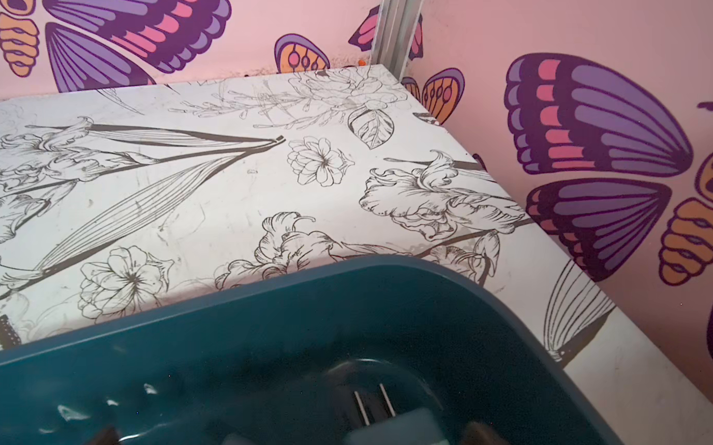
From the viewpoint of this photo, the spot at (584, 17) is 30.2 cm away.
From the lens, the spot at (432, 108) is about 47.0 cm away.
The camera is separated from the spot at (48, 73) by 33.1 cm.
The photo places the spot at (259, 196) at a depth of 27.4 cm.
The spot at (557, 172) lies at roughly 33.6 cm from the camera.
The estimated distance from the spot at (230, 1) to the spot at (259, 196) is 24.5 cm.
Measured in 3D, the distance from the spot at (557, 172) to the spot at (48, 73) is 50.8 cm.
